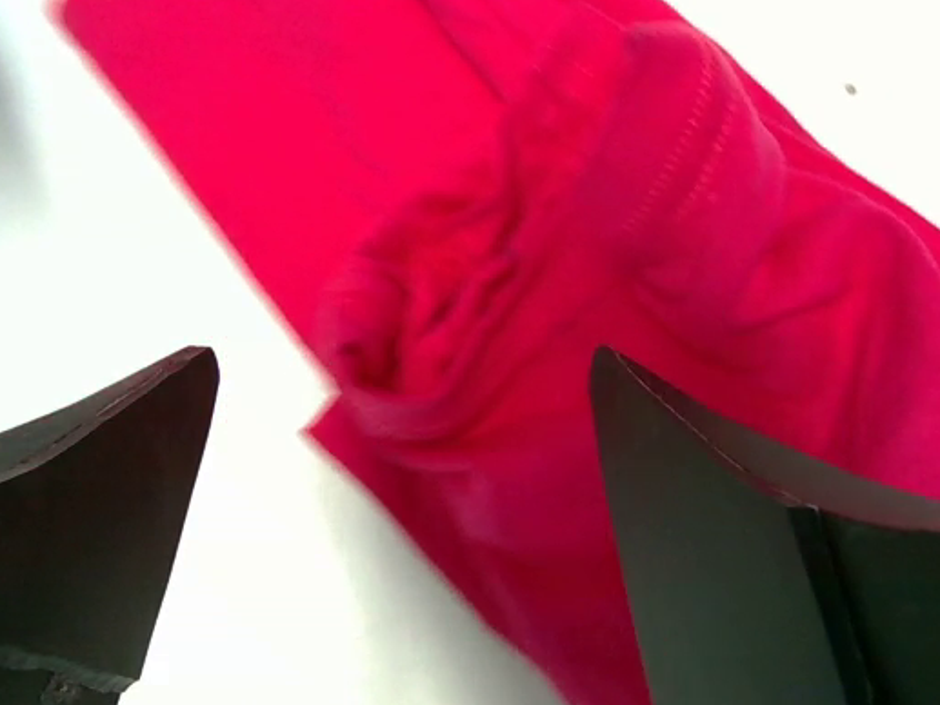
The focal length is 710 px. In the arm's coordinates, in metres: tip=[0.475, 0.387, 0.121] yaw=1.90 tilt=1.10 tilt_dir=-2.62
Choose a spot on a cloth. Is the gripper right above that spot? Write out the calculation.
Cloth: at (477, 160)
Where the gripper would land: (479, 380)
Error right in the picture ≈ -0.005 m
Error up in the picture ≈ 0.071 m
Picture right, in the arm's axes = (cos(yaw), sin(yaw)) = (cos(1.90), sin(1.90)) = (-0.323, 0.946)
Picture up, in the arm's axes = (-sin(yaw), cos(yaw)) = (-0.946, -0.323)
Move = error right × picture right + error up × picture up = -0.005 × (-0.323, 0.946) + 0.071 × (-0.946, -0.323) = (-0.066, -0.028) m
Target = tip + move = (0.475, 0.387) + (-0.066, -0.028) = (0.409, 0.359) m
Length of the move = √((-0.066)² + (-0.028)²) = 0.072 m
Lined up (within 0.02 m)? 0.072 ≥ 0.02, so no
